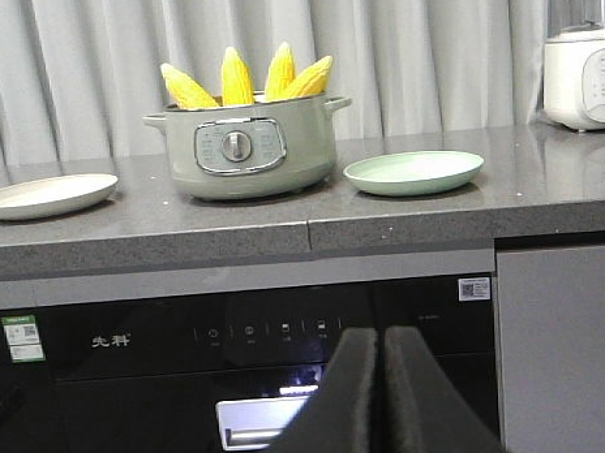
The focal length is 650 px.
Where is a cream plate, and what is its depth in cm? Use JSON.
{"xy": [410, 168], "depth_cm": 98.0}
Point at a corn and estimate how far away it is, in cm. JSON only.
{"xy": [239, 91], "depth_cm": 101.5}
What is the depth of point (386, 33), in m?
1.350
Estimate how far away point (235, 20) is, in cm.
132.4
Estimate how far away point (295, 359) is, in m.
0.854
